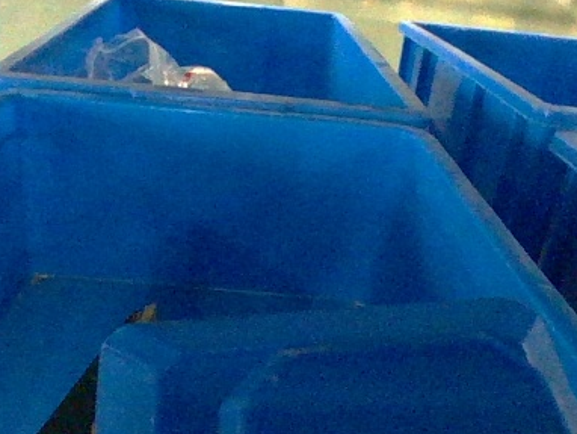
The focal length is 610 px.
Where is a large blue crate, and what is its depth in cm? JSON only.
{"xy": [327, 73], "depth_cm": 88.8}
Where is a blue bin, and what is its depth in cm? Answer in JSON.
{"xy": [497, 89], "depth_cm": 55.4}
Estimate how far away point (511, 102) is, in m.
0.526
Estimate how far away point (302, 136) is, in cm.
45.7
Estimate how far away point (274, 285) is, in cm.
50.6
